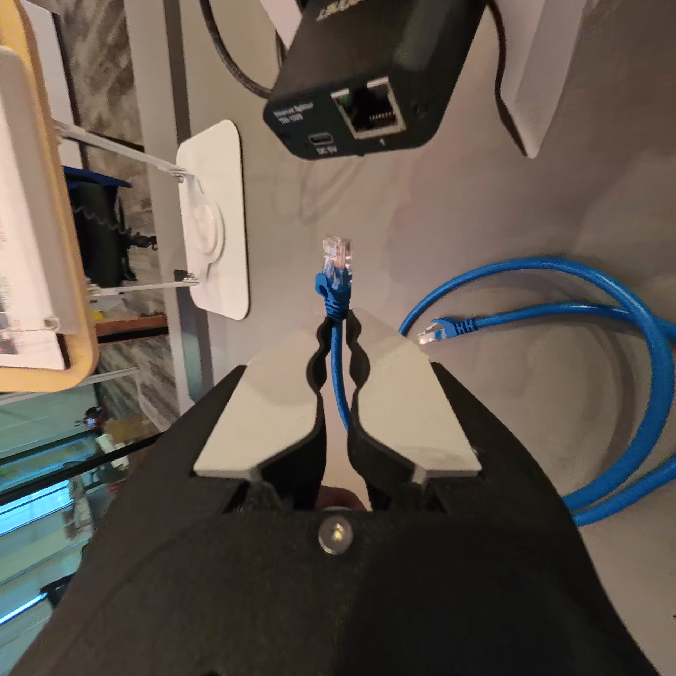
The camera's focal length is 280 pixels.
Operator: Distance of the switch at [366, 91] relative to the plug at [337, 256], in m? Tell me briefly.
Robot: It comes to 0.057m.
Operator: Distance of pixel [63, 561] relative to pixel [40, 17], in m? Tell me briefly.
Robot: It comes to 7.405m.
Operator: Distance of pixel [670, 675] relative to pixel [544, 196], in m? Tell me briefly.
Robot: It comes to 0.264m.
Operator: Distance of pixel [298, 1] relative to pixel [111, 498], in m? Tell me briefly.
Robot: It comes to 6.746m.
Operator: Say whether pixel [111, 498] is located less than 2.3m from the camera that shot this. Return a boolean.
Robot: false
Operator: What's the depth of the plug at [337, 256] in this frame, in m? Tell me briefly.
Robot: Maybe 0.117m.
Operator: Can you see whether the switch at [366, 91] or pixel [298, 1] is farther from the camera? Tell me briefly.
Robot: Pixel [298, 1], I'd say.
